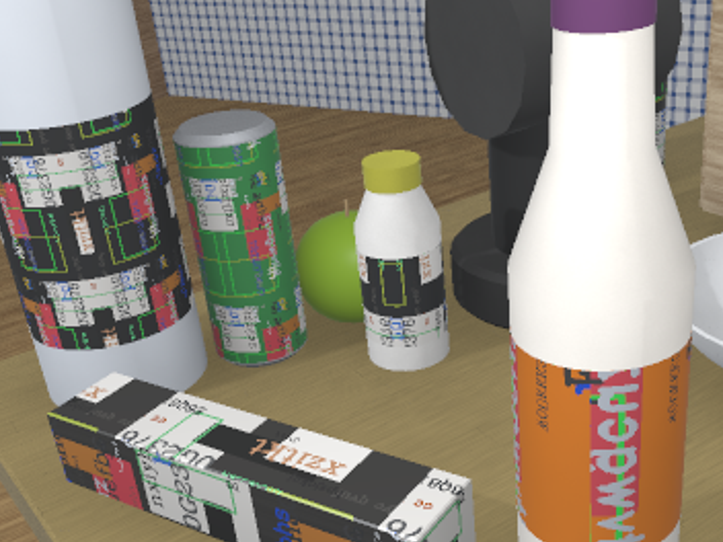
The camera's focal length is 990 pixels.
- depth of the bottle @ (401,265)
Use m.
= 0.513
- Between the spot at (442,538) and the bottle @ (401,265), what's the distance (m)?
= 0.177
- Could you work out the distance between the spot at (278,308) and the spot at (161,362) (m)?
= 0.068
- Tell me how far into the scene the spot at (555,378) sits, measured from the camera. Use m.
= 0.309
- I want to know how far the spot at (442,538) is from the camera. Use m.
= 0.370
